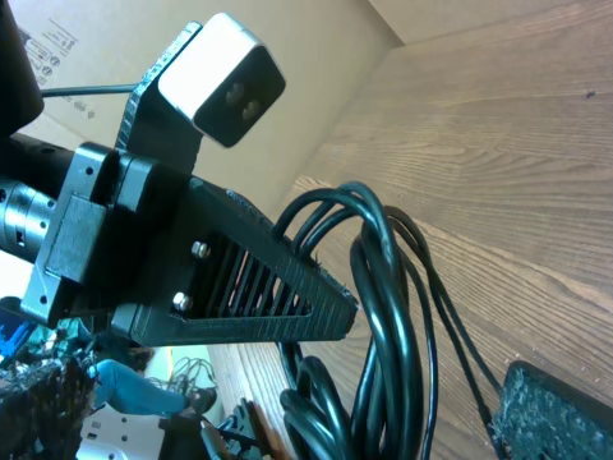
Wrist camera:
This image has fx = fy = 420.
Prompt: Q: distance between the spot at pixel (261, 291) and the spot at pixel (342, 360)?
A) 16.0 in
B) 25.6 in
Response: A

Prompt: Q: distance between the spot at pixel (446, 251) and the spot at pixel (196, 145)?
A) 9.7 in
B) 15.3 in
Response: B

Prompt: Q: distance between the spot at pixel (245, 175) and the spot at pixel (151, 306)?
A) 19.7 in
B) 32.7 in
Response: B

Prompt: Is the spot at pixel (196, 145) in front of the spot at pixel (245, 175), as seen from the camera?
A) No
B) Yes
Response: B

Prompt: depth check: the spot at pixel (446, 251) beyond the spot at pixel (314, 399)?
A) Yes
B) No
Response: A

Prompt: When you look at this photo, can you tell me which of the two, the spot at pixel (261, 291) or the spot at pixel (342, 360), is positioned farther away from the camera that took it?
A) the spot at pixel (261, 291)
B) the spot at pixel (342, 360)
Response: B

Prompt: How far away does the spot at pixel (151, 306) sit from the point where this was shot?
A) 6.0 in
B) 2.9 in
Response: A

